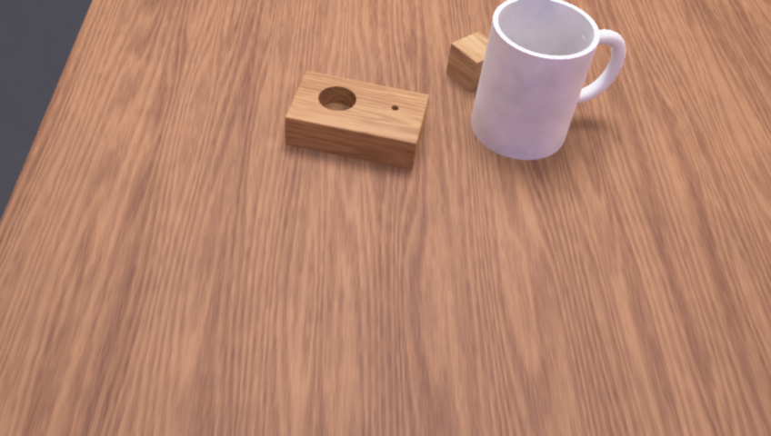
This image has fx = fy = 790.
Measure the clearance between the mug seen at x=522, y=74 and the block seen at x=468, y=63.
13 mm
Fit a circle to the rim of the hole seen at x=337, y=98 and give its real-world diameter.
27 mm
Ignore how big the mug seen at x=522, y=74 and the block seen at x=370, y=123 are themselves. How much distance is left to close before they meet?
34 mm
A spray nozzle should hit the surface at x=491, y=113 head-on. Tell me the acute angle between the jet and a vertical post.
90°
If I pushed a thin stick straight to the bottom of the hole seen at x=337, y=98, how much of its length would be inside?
15 mm
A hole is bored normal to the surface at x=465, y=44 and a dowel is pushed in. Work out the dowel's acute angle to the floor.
90°
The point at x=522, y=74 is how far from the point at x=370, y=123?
106 mm
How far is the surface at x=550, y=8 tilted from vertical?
0°
